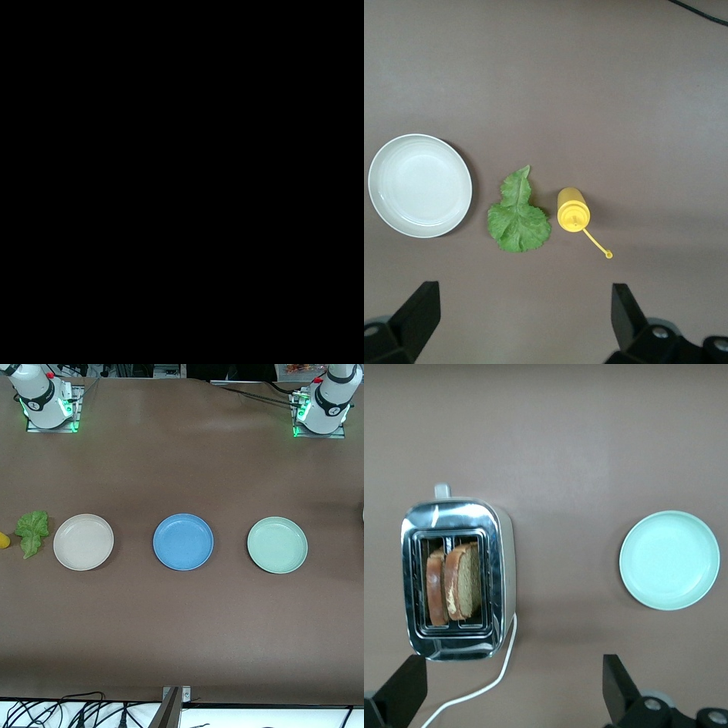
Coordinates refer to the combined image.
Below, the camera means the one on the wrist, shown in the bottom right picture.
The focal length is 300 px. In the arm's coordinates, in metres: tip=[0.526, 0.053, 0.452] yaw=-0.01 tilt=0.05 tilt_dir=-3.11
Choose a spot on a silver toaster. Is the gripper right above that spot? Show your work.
Silver toaster: pixel (502, 544)
Spot straight below the gripper: (541, 555)
Gap right in the image ~ -0.054 m
Gap up in the image ~ 0.039 m
Image right, in the arm's axes = (cos(yaw), sin(yaw)) = (cos(-0.01), sin(-0.01)) = (1.000, -0.010)
Image up, in the arm's axes = (-sin(yaw), cos(yaw)) = (0.010, 1.000)
Move = gap right * image right + gap up * image up = -0.054 * (1.000, -0.010) + 0.039 * (0.010, 1.000) = (-0.054, 0.040) m
Target = tip + move = (0.526, 0.053) + (-0.054, 0.040) = (0.472, 0.093) m
Distance to move = sqrt((-0.054)**2 + 0.040**2) = 0.067 m
Lined up (within 0.02 m)? 0.067 >= 0.02, so no
